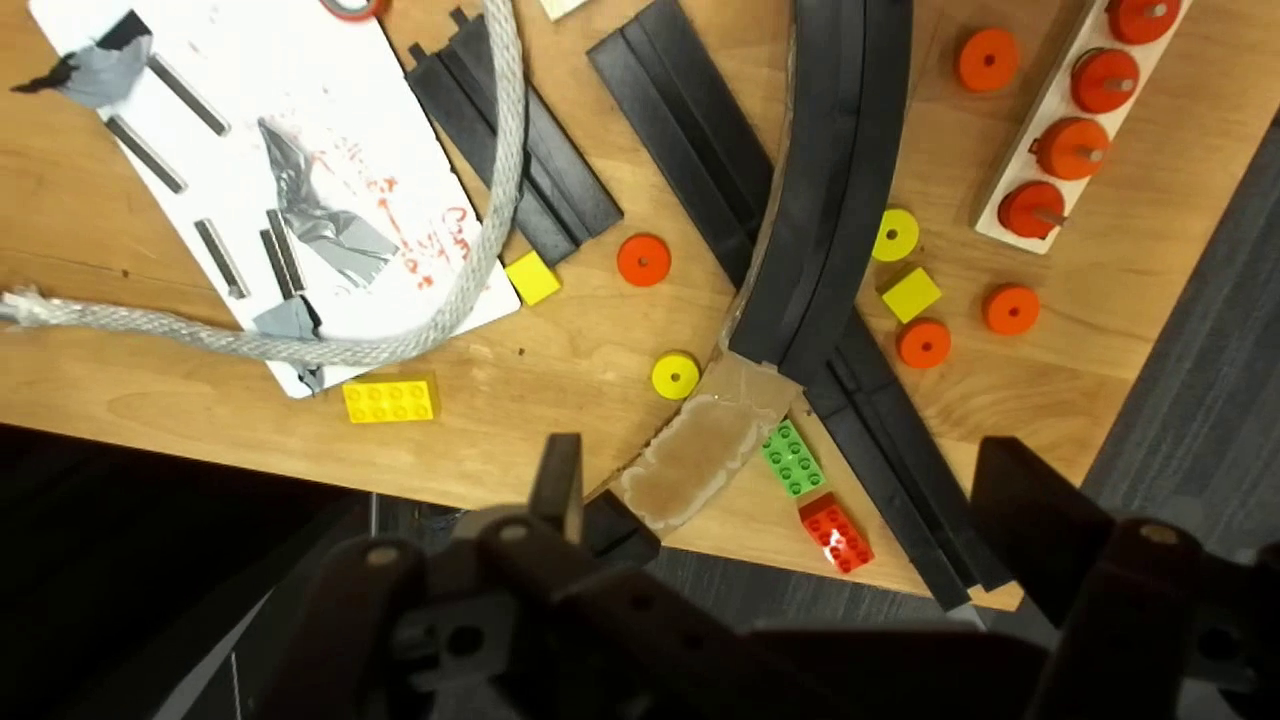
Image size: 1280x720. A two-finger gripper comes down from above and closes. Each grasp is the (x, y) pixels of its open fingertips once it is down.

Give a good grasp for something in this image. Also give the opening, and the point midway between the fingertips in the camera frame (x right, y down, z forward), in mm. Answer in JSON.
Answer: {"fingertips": [[1013, 136], [1107, 163]], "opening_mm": 66, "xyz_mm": [271, -139, 478]}

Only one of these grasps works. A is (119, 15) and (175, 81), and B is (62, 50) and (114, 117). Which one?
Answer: B

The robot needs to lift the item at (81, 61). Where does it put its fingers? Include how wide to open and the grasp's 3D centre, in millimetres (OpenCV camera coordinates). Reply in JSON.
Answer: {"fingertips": [[62, 42], [122, 118]], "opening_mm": 51, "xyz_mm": [-351, -180, 468]}

